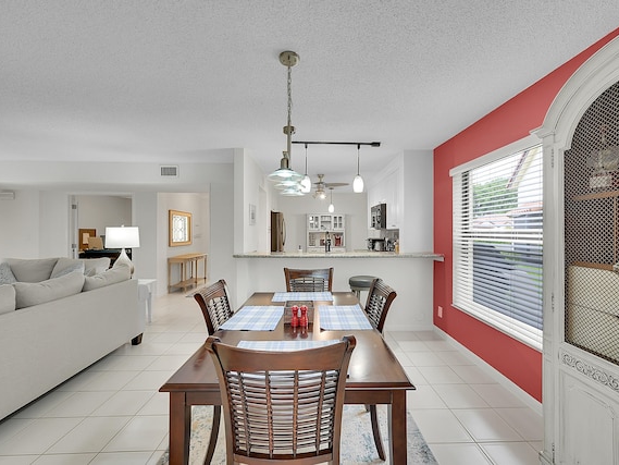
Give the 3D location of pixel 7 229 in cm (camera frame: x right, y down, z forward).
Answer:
(-541, -6, 627)

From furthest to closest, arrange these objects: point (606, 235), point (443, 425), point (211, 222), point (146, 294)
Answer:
point (211, 222), point (146, 294), point (443, 425), point (606, 235)

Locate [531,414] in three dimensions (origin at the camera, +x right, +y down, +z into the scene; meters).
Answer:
(1.61, 1.32, 2.44)

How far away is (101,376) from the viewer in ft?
10.4

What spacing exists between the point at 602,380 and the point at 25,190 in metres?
8.13

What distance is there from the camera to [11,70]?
2.41 meters

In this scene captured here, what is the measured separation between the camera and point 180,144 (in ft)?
14.4

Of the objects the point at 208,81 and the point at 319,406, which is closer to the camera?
the point at 319,406

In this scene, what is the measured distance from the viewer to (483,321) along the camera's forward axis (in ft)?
10.5

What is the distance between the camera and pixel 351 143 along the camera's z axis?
4.24 meters

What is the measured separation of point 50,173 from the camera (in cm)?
542

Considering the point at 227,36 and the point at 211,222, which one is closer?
the point at 227,36

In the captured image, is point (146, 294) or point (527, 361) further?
point (146, 294)

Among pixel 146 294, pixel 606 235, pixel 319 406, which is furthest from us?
pixel 146 294

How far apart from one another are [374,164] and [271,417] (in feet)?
16.2

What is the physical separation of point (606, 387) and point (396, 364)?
89 centimetres

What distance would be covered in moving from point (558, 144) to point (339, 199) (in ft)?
24.6

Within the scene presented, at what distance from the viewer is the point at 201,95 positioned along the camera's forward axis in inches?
111

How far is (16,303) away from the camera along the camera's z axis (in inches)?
99.4

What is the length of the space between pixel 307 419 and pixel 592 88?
71.2 inches

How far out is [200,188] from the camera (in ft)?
20.1

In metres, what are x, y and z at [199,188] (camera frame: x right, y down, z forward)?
(-1.94, -0.77, 6.12)

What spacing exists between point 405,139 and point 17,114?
3979 millimetres
